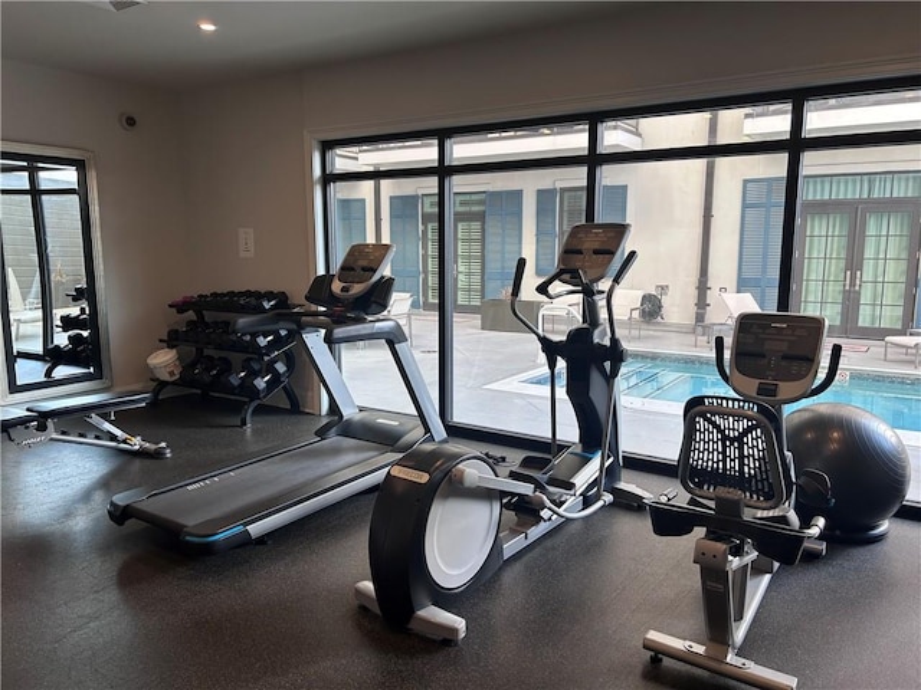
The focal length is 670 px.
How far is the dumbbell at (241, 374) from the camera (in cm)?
542.6
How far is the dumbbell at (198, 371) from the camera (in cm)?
564.5
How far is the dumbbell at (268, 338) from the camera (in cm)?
541.0
